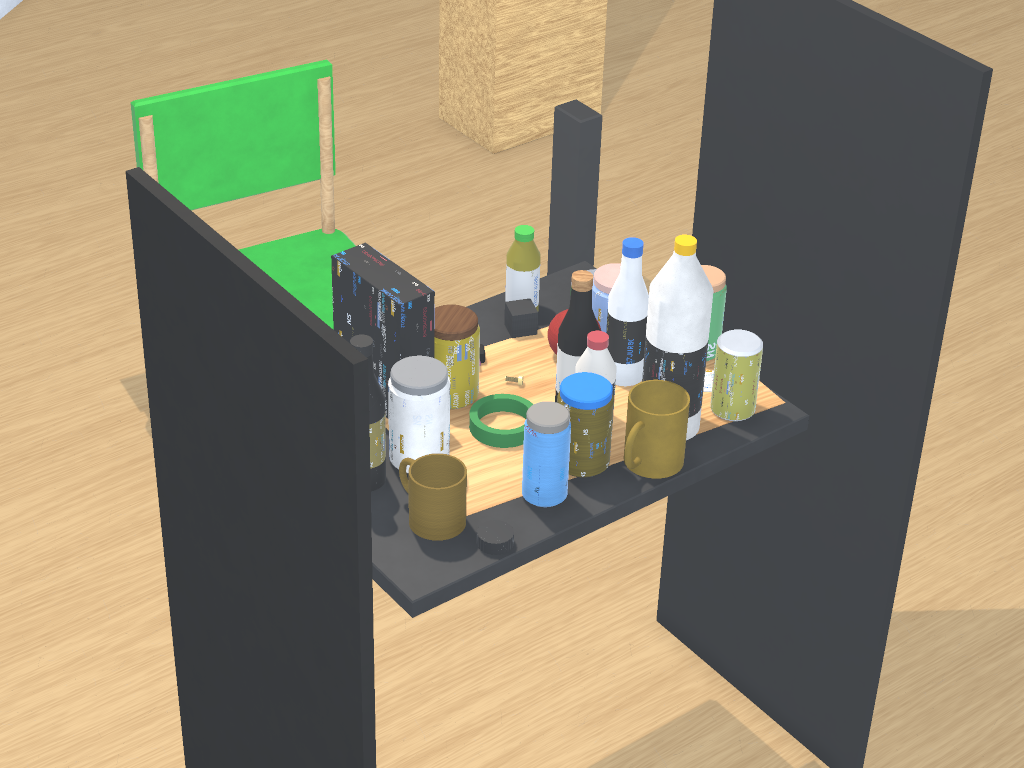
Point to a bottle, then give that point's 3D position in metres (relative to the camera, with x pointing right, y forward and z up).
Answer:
(523, 267), at (0.018, 2.986, 0.179)

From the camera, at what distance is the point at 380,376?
2787mm

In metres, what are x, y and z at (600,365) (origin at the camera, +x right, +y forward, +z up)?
(0.123, 2.705, 0.026)

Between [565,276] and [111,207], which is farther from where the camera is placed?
[111,207]

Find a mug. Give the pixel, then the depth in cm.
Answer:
[656, 428], 266.8 cm

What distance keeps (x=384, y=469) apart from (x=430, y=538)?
0.139m

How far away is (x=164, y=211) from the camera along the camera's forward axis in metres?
2.497

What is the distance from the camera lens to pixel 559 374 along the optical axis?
2792 millimetres

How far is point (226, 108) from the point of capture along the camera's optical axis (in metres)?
3.870

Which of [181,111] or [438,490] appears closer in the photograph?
[438,490]

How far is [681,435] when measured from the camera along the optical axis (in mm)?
2694

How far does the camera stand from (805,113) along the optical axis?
9.872 feet

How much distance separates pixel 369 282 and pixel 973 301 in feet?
8.269

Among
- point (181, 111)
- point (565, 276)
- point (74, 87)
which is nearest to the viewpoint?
point (565, 276)

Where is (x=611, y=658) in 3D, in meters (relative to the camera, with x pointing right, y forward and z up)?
(0.192, 3.766, -0.531)

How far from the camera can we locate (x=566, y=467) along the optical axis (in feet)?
8.638

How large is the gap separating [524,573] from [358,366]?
1806mm

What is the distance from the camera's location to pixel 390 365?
2753mm

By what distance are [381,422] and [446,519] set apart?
0.534 ft
